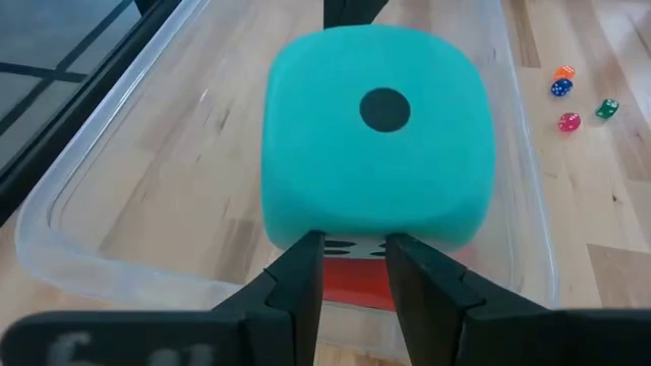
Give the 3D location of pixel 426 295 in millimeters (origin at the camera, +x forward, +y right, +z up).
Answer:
(73, 22, -24)

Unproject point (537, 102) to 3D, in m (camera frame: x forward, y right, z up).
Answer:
(0.364, 0.234, 0.094)

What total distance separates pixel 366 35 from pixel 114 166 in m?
0.31

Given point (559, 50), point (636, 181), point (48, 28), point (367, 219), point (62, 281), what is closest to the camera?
point (367, 219)

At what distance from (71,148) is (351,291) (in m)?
0.33

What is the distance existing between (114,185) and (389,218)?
1.008 feet

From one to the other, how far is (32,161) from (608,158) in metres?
0.55

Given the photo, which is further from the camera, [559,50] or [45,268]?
[559,50]

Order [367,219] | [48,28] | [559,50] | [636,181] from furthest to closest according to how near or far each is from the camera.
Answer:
[48,28], [559,50], [636,181], [367,219]

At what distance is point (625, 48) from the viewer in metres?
0.41

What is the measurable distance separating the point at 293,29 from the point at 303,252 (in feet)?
1.45

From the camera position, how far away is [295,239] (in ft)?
0.37

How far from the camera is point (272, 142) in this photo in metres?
0.11

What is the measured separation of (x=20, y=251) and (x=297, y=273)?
0.33m

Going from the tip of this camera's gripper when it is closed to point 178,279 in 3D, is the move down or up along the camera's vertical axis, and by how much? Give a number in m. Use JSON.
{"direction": "down", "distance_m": 0.055}

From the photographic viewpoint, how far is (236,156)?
13.03 inches

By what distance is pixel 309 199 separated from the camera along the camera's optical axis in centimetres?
10.4

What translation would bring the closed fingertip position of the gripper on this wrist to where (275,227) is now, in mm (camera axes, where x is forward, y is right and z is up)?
(4, -28, 5)

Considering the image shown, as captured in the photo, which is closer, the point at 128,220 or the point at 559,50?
the point at 128,220

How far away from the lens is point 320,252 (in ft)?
0.29

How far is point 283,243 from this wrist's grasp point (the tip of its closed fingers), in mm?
27

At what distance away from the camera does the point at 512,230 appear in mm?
276

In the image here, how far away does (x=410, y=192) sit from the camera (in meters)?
0.10

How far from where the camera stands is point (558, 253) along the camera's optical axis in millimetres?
264

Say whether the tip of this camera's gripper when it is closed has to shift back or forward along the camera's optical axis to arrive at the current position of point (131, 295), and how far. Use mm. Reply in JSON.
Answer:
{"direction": "forward", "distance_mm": 146}

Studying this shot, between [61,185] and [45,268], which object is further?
[61,185]

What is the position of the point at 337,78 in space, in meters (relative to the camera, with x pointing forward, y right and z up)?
(0.118, 0.003, 0.039)
